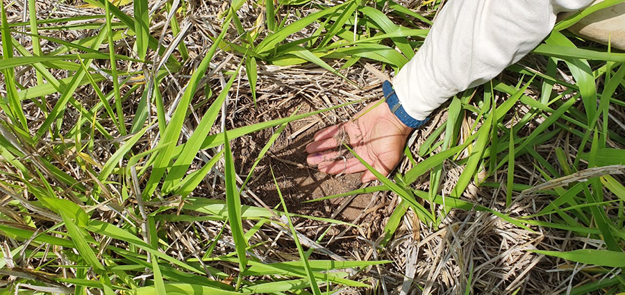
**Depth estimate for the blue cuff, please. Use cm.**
80.7 centimetres

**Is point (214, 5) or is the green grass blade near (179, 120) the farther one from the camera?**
Point (214, 5)

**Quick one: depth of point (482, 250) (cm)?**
77.7 centimetres

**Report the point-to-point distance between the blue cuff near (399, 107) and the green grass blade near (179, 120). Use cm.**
35.8 centimetres

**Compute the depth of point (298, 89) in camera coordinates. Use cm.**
84.3 centimetres

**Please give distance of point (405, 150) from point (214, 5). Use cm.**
40.5 centimetres

